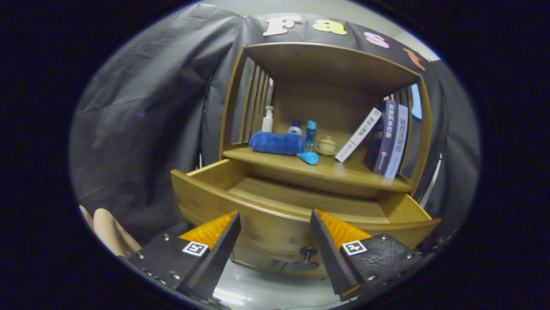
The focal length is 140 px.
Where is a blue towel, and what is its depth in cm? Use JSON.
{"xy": [285, 144], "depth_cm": 41.3}
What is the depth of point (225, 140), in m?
0.360
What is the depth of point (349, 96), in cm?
52.1
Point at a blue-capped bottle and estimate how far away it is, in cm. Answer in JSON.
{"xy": [312, 125], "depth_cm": 51.9}
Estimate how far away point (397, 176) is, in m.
0.320
